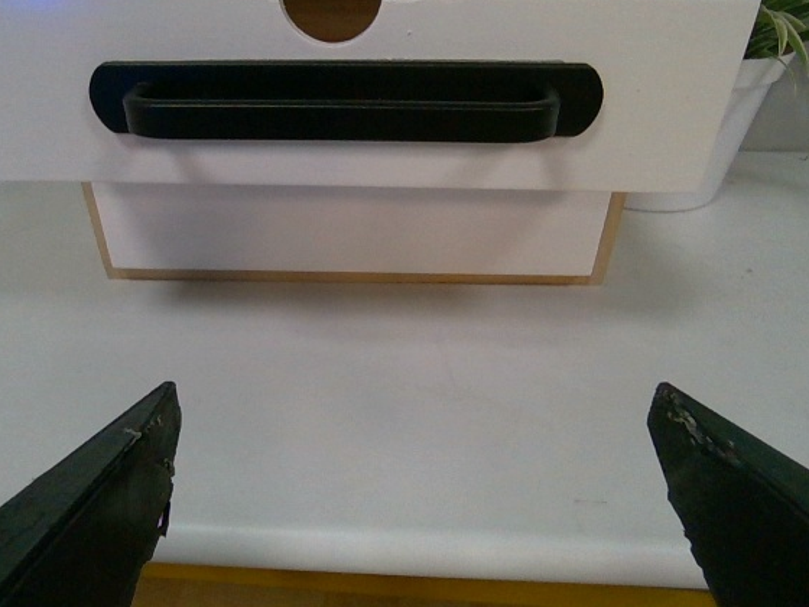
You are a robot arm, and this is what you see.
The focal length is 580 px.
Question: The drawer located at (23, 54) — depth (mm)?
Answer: Somewhere near 230 mm.

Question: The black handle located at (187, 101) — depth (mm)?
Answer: Somewhere near 209 mm.

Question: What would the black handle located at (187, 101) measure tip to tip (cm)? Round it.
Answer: Probably 21 cm.

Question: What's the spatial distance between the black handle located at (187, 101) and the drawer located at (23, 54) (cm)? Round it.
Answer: The distance is about 8 cm.

